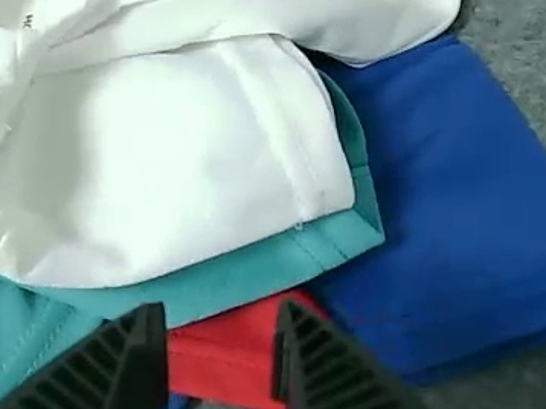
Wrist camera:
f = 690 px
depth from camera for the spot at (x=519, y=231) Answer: Maybe 20.5 cm.
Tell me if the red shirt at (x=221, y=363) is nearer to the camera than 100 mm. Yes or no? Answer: no
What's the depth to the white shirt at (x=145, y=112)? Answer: Maybe 18.8 cm.
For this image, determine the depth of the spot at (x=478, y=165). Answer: The depth is 21.8 cm.
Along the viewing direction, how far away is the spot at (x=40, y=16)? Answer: Roughly 19.4 cm from the viewpoint.
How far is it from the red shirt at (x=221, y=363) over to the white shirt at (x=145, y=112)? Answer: ~7.4 cm
